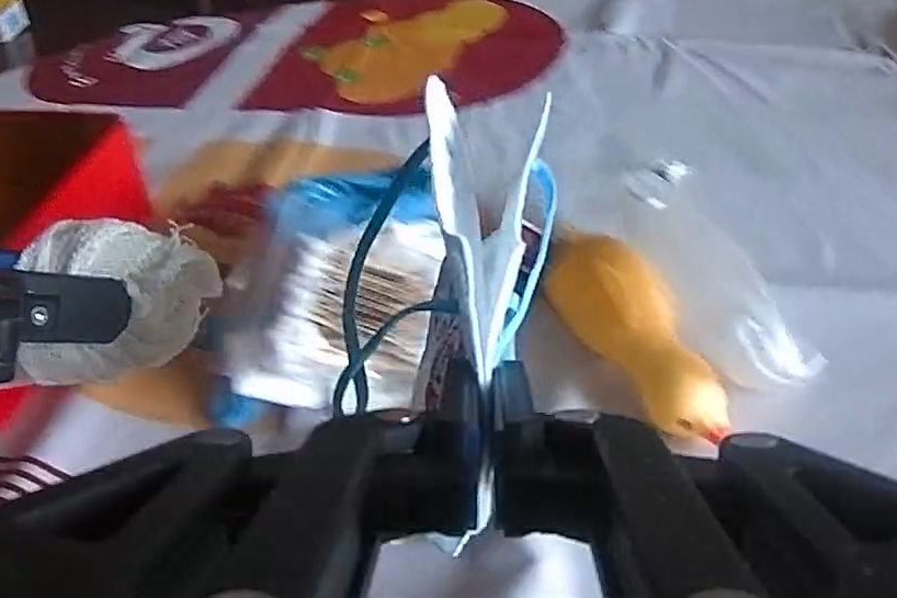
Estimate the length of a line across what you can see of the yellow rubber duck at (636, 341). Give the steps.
True size ≈ 3.5 cm
Edges: (610, 364), (676, 308)
Size in the image = sqrt((676 - 610)^2 + (364 - 308)^2) = 87 px
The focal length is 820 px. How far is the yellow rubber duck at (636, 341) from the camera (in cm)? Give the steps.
Depth = focal length * true size / size in the image = 820 * 3.5 / 87 = 33.0 cm
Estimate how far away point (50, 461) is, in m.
0.292
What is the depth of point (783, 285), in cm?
37.6
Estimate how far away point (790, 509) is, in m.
0.072
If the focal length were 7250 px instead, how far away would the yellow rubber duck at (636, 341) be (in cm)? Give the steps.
Depth = focal length * true size / size in the image = 7250 * 3.5 / 87 = 291.7 cm
